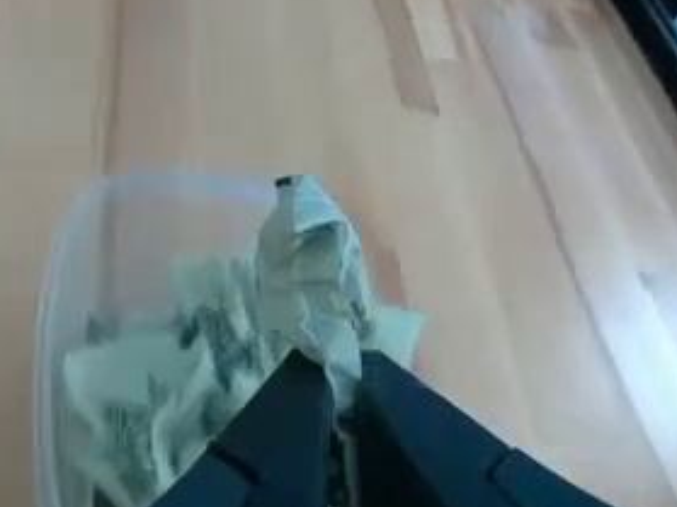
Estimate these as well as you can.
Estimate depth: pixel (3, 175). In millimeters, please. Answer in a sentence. I'd say 274 millimeters.
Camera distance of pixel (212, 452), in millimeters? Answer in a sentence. I'd estimate 75 millimeters.
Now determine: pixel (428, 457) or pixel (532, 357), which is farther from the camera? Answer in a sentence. Pixel (532, 357) is further away.
